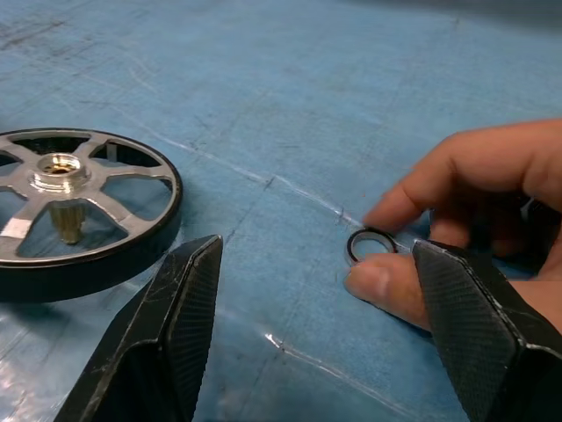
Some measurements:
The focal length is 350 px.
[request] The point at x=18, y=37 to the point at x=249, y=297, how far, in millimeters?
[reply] 290 mm
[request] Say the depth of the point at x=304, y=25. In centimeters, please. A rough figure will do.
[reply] 30 cm
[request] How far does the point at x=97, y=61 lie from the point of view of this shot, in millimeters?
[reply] 240 mm
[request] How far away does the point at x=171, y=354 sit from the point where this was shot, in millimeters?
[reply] 62 mm
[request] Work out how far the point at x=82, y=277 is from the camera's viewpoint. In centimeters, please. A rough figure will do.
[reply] 11 cm
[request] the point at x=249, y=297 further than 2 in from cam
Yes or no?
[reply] yes
